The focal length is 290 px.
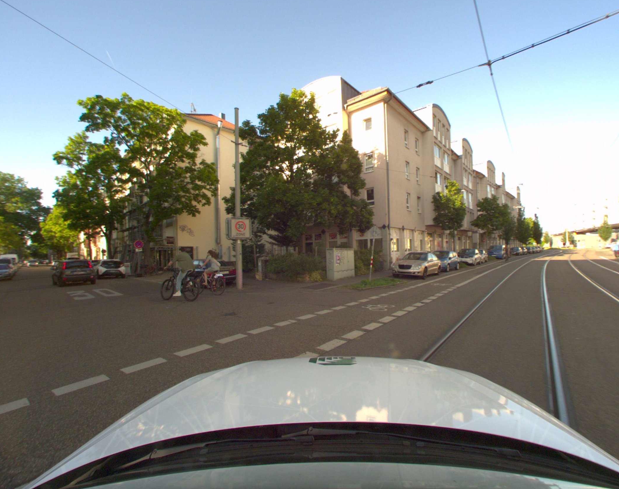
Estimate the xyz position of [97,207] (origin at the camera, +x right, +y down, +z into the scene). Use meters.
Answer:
(-22.38, -3.92, 32.05)

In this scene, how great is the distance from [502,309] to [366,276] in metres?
9.42

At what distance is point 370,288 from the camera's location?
11.7 metres

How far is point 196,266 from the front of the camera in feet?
32.8

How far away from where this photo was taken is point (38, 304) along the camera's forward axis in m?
10.7

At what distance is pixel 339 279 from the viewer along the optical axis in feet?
48.9

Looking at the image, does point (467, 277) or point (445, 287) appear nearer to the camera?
point (445, 287)

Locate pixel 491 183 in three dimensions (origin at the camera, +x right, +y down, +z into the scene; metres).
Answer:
(29.91, -9.93, 44.84)

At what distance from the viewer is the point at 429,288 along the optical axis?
1087cm

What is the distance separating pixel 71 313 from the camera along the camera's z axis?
850 centimetres

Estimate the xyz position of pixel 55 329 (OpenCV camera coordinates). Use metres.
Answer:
(-5.52, 1.85, 6.63)

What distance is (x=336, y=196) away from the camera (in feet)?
54.5

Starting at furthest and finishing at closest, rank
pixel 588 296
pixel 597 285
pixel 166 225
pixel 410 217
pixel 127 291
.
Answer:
pixel 166 225, pixel 410 217, pixel 127 291, pixel 597 285, pixel 588 296

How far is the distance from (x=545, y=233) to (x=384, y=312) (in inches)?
3447

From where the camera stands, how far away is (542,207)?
30.1 meters

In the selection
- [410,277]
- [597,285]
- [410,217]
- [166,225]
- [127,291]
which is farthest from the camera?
[166,225]

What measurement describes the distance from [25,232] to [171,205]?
297 ft

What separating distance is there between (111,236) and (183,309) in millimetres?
43158

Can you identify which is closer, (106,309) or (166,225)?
(106,309)

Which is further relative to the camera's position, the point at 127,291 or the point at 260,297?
the point at 127,291

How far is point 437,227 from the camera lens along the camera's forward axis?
2930 cm

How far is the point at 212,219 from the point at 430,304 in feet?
83.9

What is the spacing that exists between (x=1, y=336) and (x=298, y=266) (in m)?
9.72
